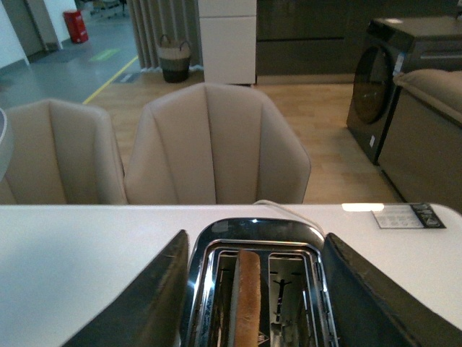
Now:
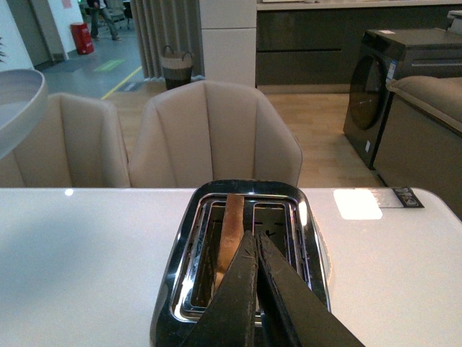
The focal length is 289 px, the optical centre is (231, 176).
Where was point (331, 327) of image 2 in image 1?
on the gripper
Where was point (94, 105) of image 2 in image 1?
[86, 112]
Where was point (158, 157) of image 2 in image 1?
[156, 168]
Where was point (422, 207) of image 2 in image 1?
[444, 227]
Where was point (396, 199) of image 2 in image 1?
[415, 218]
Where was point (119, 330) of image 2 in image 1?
out of view
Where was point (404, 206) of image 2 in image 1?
[424, 226]
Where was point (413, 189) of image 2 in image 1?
[432, 206]
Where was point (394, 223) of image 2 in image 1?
[413, 246]
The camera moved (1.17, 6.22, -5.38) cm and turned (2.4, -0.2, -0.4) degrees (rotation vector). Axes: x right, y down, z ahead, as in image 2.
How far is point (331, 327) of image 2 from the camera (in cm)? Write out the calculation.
Match in image 1: it moves with the camera, so can't triangulate
Estimated depth ≈ 6.0 cm
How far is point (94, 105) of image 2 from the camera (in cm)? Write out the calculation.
Match in image 1: (86, 112)
Lens distortion: small
With the camera's turn undone = (86, 112) rotated by (-2.4, 0.2, 0.4) degrees = (89, 124)
Parallax in y = 124 - 105 = 19 px
Pixels from centre = 124 - 176 = -52 px
Depth = (focal length * move down - pixels from centre * move ahead) / parallax = (289 * 6.22 - (-52) * (-5.38)) / 19 = (1797.58 - 279.76) / 19 = 1517.82 / 19 = 79.9 cm
